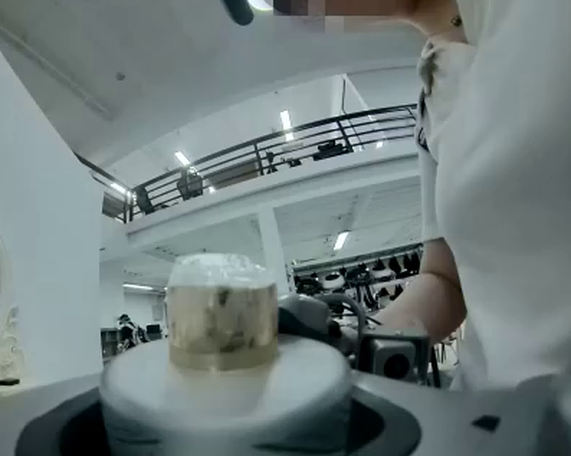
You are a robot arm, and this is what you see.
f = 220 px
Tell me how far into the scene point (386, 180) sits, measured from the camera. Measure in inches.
127.2 in.
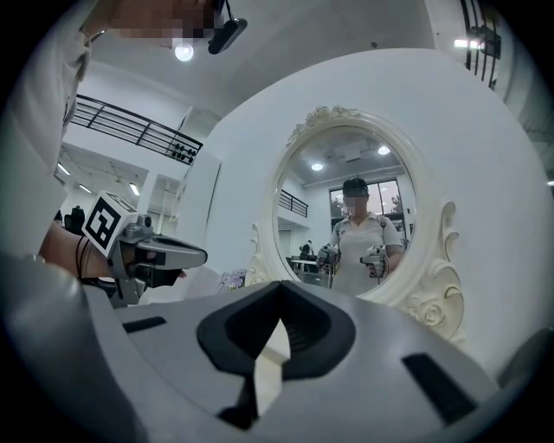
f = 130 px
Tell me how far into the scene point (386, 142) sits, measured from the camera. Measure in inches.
11.3 in.
